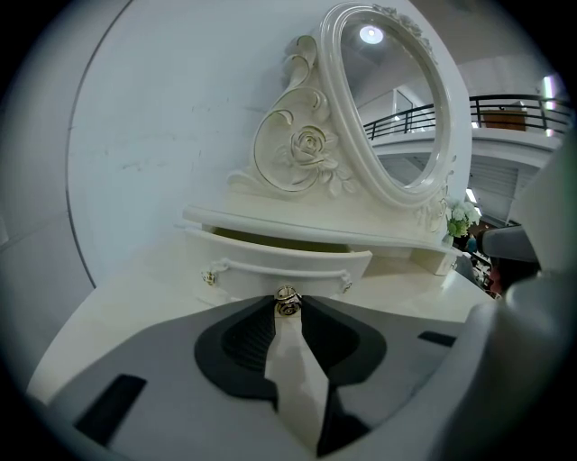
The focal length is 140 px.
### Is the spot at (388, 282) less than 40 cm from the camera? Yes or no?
yes

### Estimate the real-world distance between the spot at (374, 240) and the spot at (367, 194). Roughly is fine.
16 cm

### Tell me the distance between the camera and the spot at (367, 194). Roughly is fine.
25 cm

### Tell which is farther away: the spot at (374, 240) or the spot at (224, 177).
the spot at (224, 177)

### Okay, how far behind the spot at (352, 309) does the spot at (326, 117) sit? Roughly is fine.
11 cm

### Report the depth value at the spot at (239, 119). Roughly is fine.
20 cm

